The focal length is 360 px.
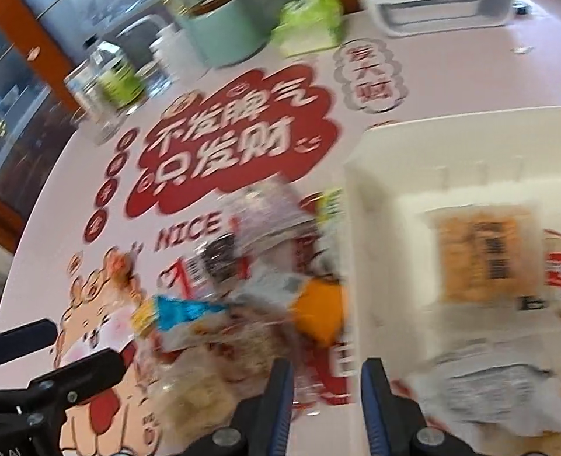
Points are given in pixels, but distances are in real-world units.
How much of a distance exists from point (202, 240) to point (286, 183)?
11.2 cm

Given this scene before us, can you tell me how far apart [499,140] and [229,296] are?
0.922 feet

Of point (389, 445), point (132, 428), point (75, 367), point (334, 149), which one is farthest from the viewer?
point (334, 149)

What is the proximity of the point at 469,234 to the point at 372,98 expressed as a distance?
0.848ft

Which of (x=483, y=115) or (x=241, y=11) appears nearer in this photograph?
(x=483, y=115)

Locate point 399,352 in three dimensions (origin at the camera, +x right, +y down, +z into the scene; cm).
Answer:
(8.8, 9.2, 24.3)

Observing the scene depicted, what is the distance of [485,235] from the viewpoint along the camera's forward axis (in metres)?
0.23

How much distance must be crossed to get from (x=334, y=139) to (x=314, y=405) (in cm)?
28.9

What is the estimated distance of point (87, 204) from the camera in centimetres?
55.9

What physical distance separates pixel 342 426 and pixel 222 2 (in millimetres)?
652

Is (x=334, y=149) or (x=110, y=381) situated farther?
(x=334, y=149)

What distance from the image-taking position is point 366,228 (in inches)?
11.19

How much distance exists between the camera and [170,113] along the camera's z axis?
0.61 meters

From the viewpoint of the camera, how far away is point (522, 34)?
0.42 meters

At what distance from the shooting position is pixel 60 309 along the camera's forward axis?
0.44 metres

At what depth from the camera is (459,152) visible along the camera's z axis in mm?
269

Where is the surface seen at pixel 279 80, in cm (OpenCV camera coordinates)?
(-0.6, -23.4, 53.3)

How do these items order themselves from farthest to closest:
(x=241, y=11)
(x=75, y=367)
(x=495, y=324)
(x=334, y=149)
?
(x=241, y=11), (x=334, y=149), (x=495, y=324), (x=75, y=367)

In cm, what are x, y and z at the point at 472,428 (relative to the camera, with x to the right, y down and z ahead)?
(10.1, 10.5, 14.8)

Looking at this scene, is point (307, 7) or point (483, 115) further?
point (307, 7)

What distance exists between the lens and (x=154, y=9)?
0.63m

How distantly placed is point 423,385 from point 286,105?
0.41 meters

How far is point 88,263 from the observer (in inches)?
18.27
